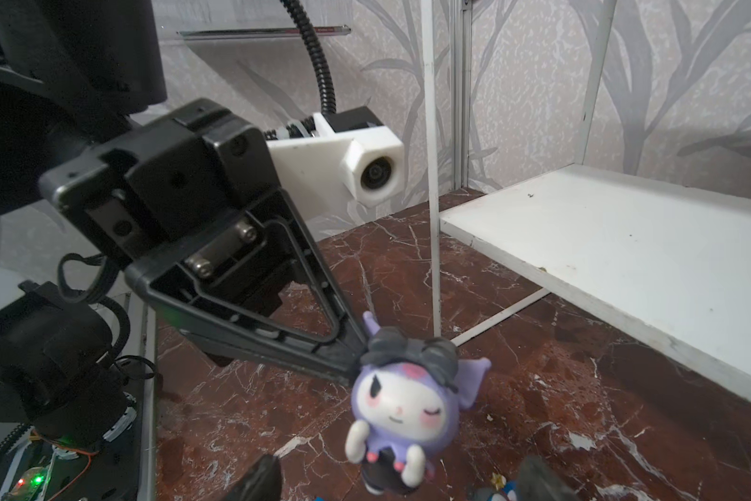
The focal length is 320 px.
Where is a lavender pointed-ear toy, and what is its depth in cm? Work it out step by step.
Position in the image: (413, 389)
Opposite edges: (351, 395), (456, 433)
Span in the image = √((456 - 351)² + (433 - 395)²) = 112 px
Real span ≈ 3.4 cm
Distance = focal length · real span / span in the image = 320 · 3.4 / 112 = 9.7 cm
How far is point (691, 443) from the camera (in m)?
0.270
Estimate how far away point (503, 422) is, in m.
0.305
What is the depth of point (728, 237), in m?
0.214
